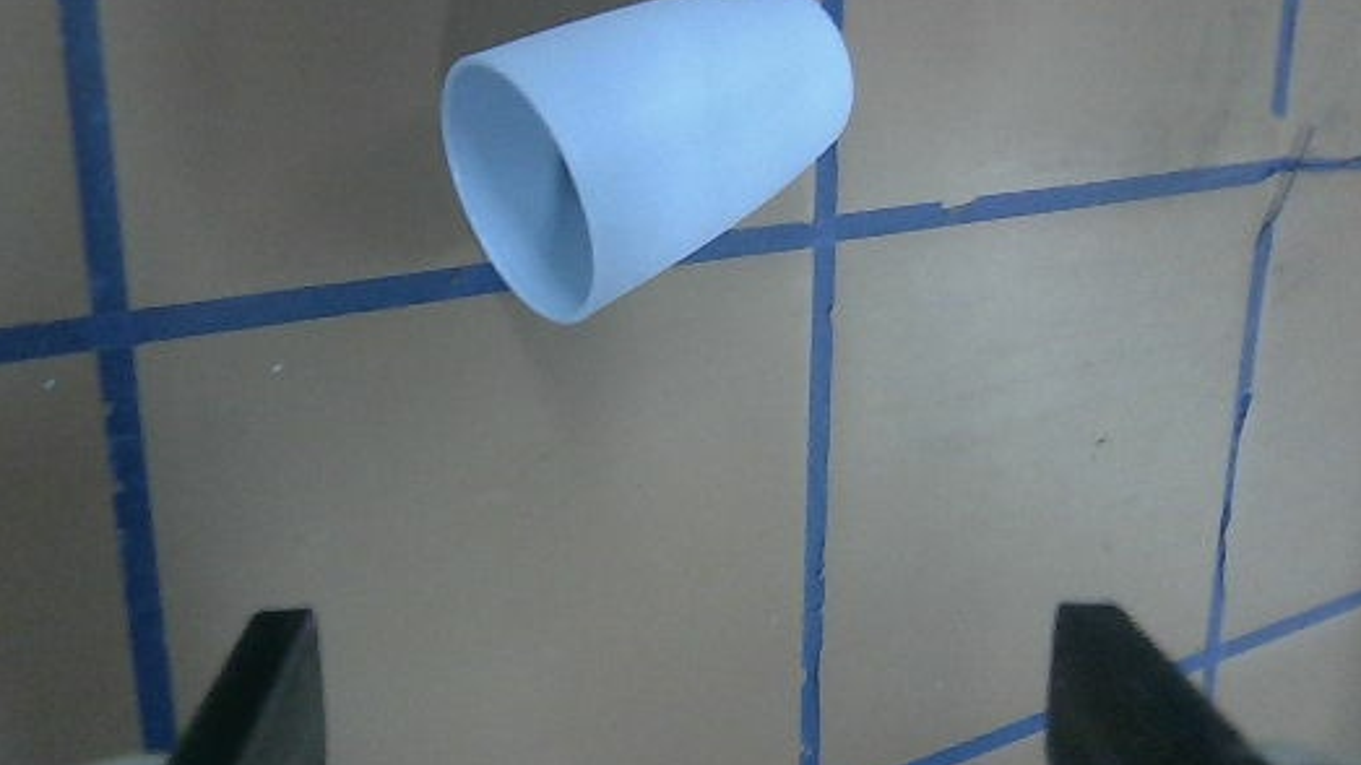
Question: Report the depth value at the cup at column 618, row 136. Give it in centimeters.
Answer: 29.6cm

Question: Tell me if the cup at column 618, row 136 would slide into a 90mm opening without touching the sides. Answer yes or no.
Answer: Yes

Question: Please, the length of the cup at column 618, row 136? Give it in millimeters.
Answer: 121mm

